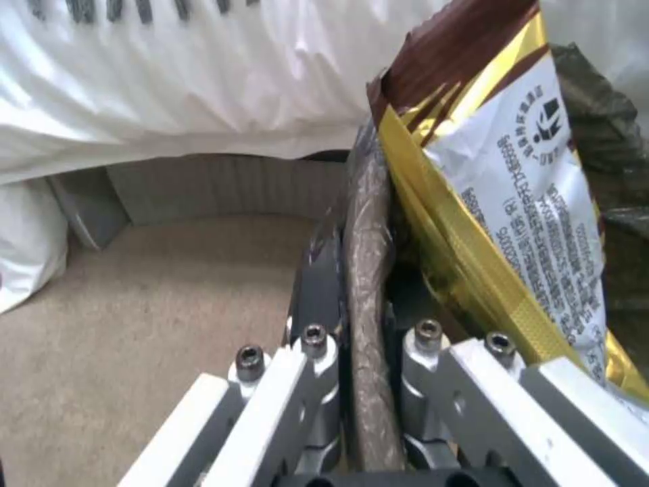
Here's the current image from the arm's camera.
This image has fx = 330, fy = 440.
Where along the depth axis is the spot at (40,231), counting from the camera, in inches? ~25.8 inches
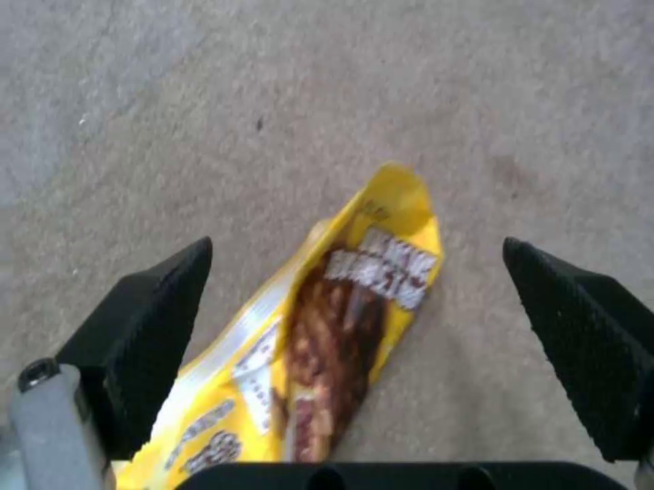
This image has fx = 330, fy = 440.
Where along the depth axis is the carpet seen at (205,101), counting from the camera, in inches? ~8.7 inches
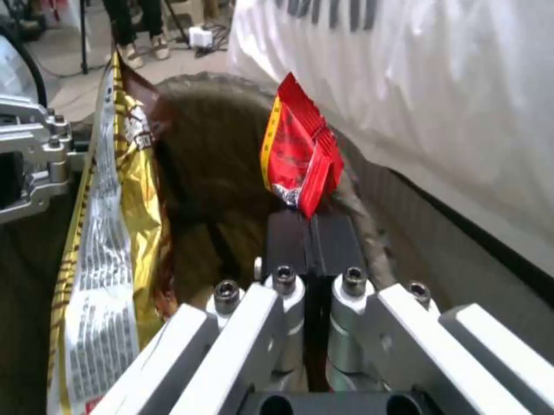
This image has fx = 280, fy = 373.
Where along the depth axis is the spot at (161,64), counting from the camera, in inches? ~69.3 inches
